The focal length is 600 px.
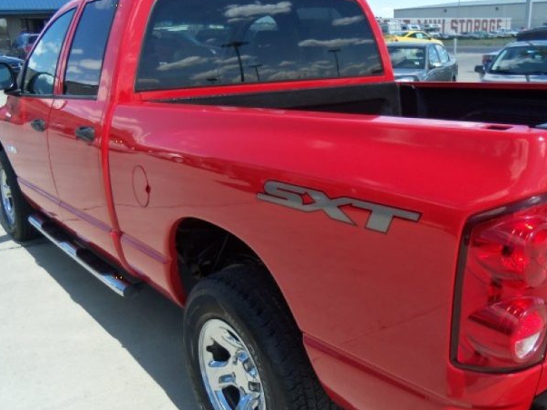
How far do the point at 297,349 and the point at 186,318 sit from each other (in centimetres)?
69

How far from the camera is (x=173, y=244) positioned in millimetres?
2833

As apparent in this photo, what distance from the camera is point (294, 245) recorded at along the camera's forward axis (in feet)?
6.56

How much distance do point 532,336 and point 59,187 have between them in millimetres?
3169

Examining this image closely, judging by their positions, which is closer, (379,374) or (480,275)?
(480,275)

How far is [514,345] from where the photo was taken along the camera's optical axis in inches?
61.5

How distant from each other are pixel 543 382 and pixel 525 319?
10.7 inches

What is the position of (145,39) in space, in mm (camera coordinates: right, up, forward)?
(-673, 870, 3246)

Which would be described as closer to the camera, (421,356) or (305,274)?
(421,356)

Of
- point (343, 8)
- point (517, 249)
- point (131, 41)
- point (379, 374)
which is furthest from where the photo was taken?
point (343, 8)

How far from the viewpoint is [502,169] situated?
1.51 metres

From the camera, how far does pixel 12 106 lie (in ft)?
15.7

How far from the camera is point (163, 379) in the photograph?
3431mm

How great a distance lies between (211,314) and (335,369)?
0.71m

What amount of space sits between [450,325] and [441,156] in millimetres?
453

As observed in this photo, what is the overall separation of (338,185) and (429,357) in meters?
0.56

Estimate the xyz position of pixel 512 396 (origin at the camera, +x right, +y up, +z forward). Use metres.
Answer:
(0.66, -0.53, 1.62)

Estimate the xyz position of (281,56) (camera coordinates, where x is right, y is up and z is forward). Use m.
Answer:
(0.05, 0.89, 3.68)

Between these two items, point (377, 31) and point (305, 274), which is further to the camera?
point (377, 31)

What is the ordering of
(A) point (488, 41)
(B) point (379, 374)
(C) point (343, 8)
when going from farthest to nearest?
1. (A) point (488, 41)
2. (C) point (343, 8)
3. (B) point (379, 374)

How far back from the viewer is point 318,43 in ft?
12.7

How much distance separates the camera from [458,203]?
1.53m

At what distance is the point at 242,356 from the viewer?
8.23ft
